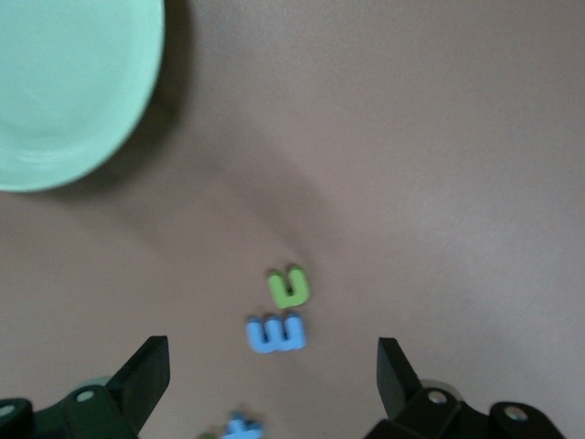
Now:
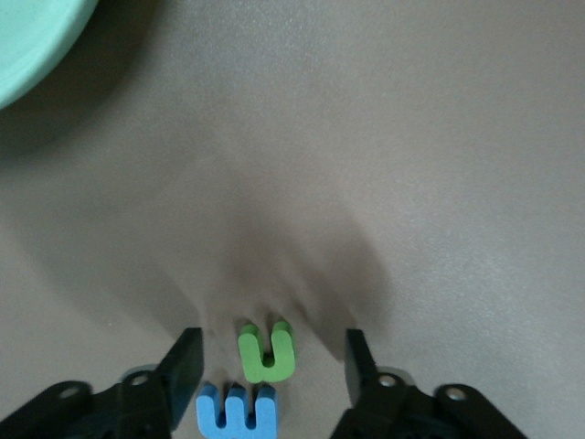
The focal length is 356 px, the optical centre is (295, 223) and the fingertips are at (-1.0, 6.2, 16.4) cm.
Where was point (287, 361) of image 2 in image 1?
[303, 290]
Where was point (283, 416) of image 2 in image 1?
[307, 330]
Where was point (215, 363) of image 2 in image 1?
[256, 301]
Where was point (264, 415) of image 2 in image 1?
[293, 329]
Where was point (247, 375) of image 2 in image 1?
[277, 304]
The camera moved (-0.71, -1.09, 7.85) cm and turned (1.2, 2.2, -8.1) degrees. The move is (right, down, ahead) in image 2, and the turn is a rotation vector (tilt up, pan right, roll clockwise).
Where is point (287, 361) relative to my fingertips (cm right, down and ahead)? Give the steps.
Match in image 1: (303, 290)
Lens distortion: small
Corrected for the turn = (303, 290) rotated by (-1.2, -2.2, 8.1) degrees = (279, 297)
Parallax in y = 297 − 361 = -64 px
Pixels from centre = 297 − 223 = 74 px
Depth = (focal length × move down − pixels from centre × move ahead) ÷ parallax = (356 × (-1.09) − 74 × 7.85) ÷ (-64) = (-388.04 − 580.9) ÷ (-64) = -968.94 ÷ (-64) = 15.1 cm
Right of the camera = (x − centre x) × depth ÷ focal length = (287 − 295) × 15.1 ÷ 356 = -0.3 cm
Down from the camera = (y − centre y) × depth ÷ focal length = (361 − 223) × 15.1 ÷ 356 = 5.9 cm
From the fingertips = (right, down, depth) − fingertips = (-0.3, 5.9, 15.1) − (-1.0, 6.2, 16.4) = (0.7, -0.3, -1.3) cm
Between the fingers? yes
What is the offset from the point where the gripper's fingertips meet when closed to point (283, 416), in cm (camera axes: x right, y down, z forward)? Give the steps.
Match in image 1: (307, 330)
Lens distortion: small
Corrected for the turn = (307, 330) rotated by (-1.2, -2.2, 8.1) degrees = (278, 338)
Parallax in y = 338 − 416 = -78 px
Pixels from centre = 338 − 223 = 115 px
Depth = (focal length × move down − pixels from centre × move ahead) ÷ parallax = (356 × (-1.09) − 115 × 7.85) ÷ (-78) = (-388.04 − 902.75) ÷ (-78) = -1290.79 ÷ (-78) = 16.5 cm
Right of the camera = (x − centre x) × depth ÷ focal length = (283 − 295) × 16.5 ÷ 356 = -0.6 cm
Down from the camera = (y − centre y) × depth ÷ focal length = (416 − 223) × 16.5 ÷ 356 = 8.9 cm
From the fingertips = (right, down, depth) − fingertips = (-0.6, 8.9, 16.5) − (-1.0, 6.2, 16.4) = (0.4, 2.7, 0.1) cm
Between the fingers? no
